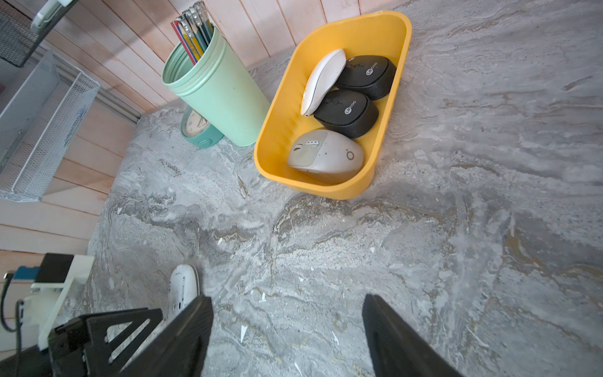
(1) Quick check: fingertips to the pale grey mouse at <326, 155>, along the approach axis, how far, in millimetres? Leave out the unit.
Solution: 195
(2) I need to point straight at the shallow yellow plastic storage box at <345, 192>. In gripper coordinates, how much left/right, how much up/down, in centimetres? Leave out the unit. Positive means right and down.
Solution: 6.1, 2.4
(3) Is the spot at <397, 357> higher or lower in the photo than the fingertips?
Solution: Lower.
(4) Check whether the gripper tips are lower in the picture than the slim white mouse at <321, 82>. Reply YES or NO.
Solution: YES.
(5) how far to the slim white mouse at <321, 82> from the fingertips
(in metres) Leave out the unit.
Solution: 0.295
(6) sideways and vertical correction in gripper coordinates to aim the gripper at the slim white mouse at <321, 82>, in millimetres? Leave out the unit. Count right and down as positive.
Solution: 44, -77
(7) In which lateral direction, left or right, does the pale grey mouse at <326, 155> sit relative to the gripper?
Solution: right
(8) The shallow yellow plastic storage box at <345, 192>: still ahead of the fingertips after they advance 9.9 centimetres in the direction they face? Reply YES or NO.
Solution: YES.
